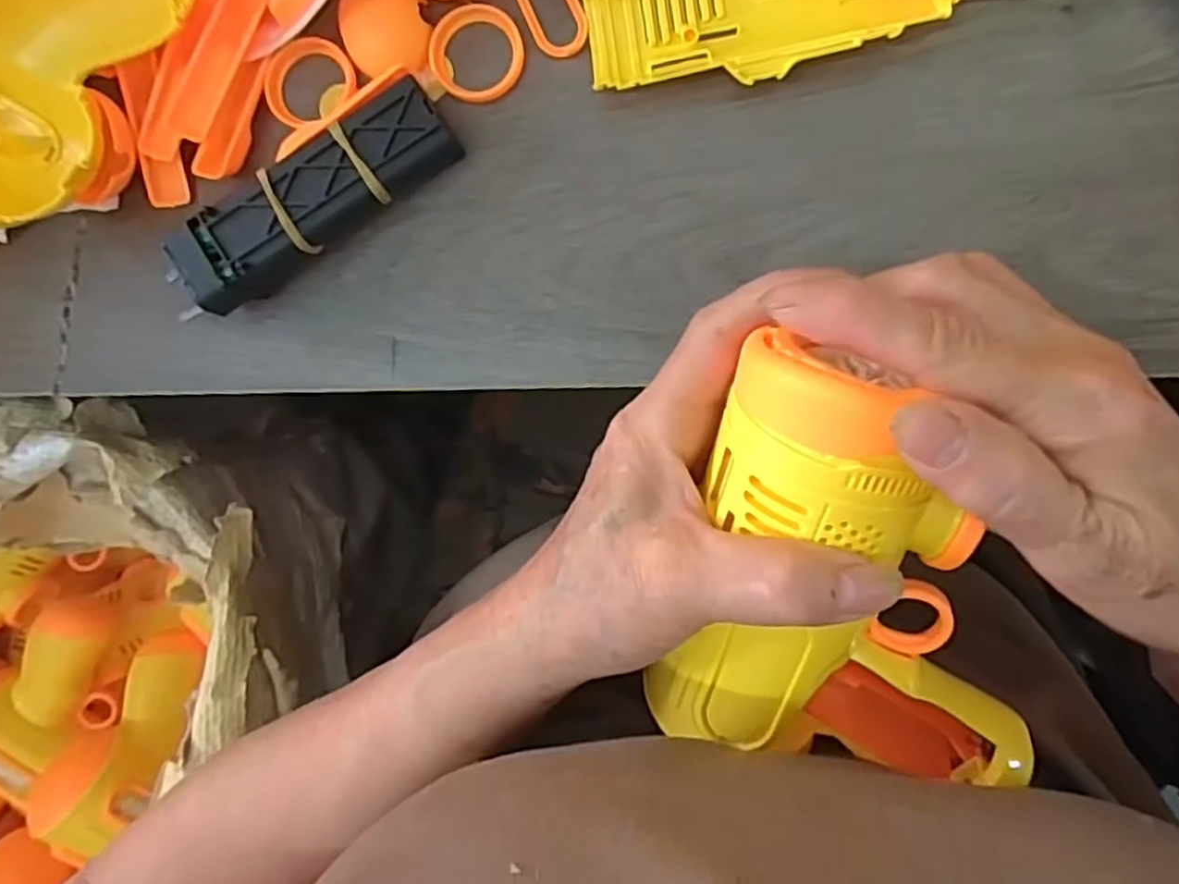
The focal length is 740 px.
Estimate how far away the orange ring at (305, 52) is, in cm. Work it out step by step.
Opposite edges: (271, 113), (344, 51)
True size ≈ 3.7 cm
Size in pixels = sqrt((344 - 271)^2 + (113 - 51)^2) = 96 px
Distance = focal length * true size / size in pixels = 740 * 3.7 / 96 = 28.5 cm
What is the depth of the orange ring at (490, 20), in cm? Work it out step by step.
Opposite edges: (476, 3), (476, 104)
True size ≈ 3.8 cm
Size in pixels = 104 - 3 = 101 px
Distance = focal length * true size / size in pixels = 740 * 3.8 / 101 = 27.8 cm
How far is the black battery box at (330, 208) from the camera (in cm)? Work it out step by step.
Opposite edges: (186, 288), (441, 113)
True size ≈ 11.4 cm
Size in pixels = sqrt((441 - 186)^2 + (288 - 113)^2) = 309 px
Distance = focal length * true size / size in pixels = 740 * 11.4 / 309 = 27.3 cm
